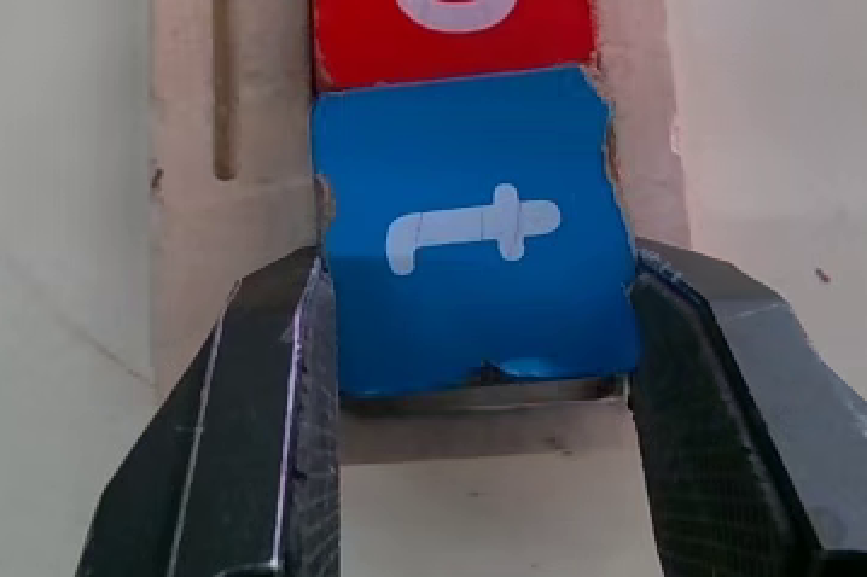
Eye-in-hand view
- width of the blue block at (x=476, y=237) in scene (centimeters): 2.9
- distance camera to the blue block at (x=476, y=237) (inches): 3.7
